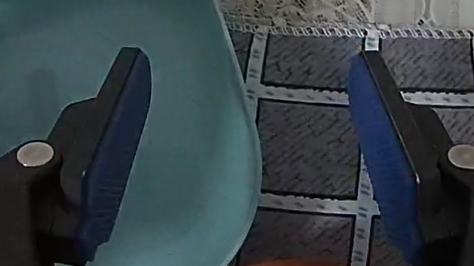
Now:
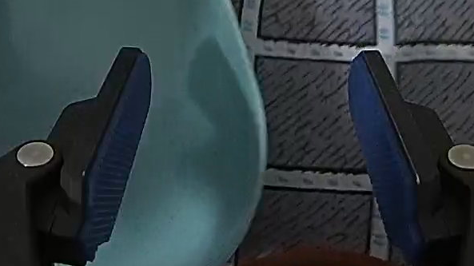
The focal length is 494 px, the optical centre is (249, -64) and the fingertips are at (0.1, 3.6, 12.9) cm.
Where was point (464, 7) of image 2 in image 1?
[442, 58]
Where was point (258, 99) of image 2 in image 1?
[257, 132]
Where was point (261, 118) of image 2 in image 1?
[259, 148]
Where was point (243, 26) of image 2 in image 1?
[248, 72]
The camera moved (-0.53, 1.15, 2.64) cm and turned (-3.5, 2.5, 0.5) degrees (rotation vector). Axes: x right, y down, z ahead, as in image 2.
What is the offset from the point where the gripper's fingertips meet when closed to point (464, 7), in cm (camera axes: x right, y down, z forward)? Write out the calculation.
In image 1: (442, 58)
Lens distortion: noticeable, but triangulation still works here
With the camera's turn undone = (442, 58) rotated by (3.5, -2.5, -0.5) degrees = (416, 23)
Parallax in x = 416 - 464 = -48 px
Pixels from centre = 416 - 249 = 167 px
Depth = (focal length * move right - pixels from centre * move ahead) / parallax = (494 * (-0.53) - 167 * 2.64) / (-48) = (-261.82 - 440.88) / (-48) = -702.7 / (-48) = 14.6 cm
Right of the camera ≈ 6.9 cm
Down from the camera ≈ 2.3 cm
From the fingertips = (right, down, depth) - fingertips = (6.9, 2.3, 14.6) - (0.1, 3.6, 12.9) = (6.8, -1.3, 1.7) cm
Would the fingertips close on that exact spot? no
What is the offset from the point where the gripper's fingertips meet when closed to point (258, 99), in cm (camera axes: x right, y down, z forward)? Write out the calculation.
In image 1: (257, 132)
Lens distortion: noticeable, but triangulation still works here
With the camera's turn undone = (257, 132) rotated by (3.5, -2.5, -0.5) degrees = (237, 98)
Parallax in x = 237 - 258 = -21 px
Pixels from centre = 237 - 249 = -12 px
Depth = (focal length * move right - pixels from centre * move ahead) / parallax = (494 * (-0.53) - (-12) * 2.64) / (-21) = (-261.82 - (-31.68)) / (-21) = -230.14 / (-21) = 11.0 cm
Right of the camera ≈ 0.2 cm
Down from the camera ≈ 3.8 cm
From the fingertips = (right, down, depth) - fingertips = (0.2, 3.8, 11.0) - (0.1, 3.6, 12.9) = (0.1, 0.2, -1.9) cm
Would the fingertips close on that exact spot? yes
